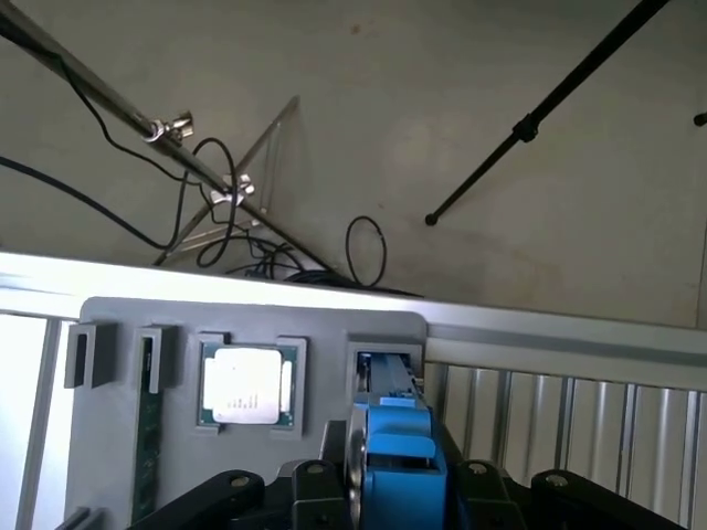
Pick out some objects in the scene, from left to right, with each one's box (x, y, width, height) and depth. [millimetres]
metal tripod stand: [0, 0, 333, 271], 455 mm
black cable: [197, 232, 107, 39], 1050 mm
CPU processor: [198, 339, 107, 91], 246 mm
black cable: [285, 269, 135, 28], 1023 mm
black tripod leg: [425, 0, 282, 226], 675 mm

